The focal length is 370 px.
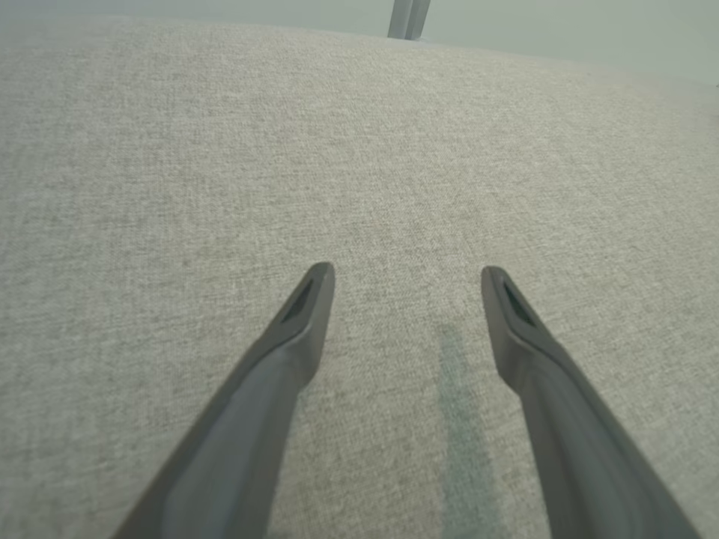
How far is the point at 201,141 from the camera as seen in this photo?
0.150m

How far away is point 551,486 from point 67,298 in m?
0.125

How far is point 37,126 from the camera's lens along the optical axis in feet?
0.463

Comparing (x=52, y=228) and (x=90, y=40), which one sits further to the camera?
(x=90, y=40)

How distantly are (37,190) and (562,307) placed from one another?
7.29 inches

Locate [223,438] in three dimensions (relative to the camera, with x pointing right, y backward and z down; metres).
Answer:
(-0.023, -0.064, 0.029)

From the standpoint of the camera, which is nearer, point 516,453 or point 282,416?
point 282,416

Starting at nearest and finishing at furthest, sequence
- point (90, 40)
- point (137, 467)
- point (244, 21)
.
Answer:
point (137, 467), point (90, 40), point (244, 21)

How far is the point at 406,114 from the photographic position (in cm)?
19.0

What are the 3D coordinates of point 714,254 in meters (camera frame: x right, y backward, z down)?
(0.181, -0.166, -0.007)

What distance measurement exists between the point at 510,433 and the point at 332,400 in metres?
0.053

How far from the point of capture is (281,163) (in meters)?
0.150

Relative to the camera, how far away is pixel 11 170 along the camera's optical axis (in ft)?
0.417

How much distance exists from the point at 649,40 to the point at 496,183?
2.901ft

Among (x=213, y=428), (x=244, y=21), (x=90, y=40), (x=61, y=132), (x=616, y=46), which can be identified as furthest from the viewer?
(x=616, y=46)

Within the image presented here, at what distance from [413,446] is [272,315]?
0.177 feet

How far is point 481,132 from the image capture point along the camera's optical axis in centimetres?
19.1

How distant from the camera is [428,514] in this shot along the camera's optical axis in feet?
0.296

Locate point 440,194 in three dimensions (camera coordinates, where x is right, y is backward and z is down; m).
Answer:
(0.035, -0.155, -0.033)

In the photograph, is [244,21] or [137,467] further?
[244,21]

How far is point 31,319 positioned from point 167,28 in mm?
187

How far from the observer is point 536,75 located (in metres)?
0.272

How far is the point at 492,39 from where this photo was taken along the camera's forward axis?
0.612m
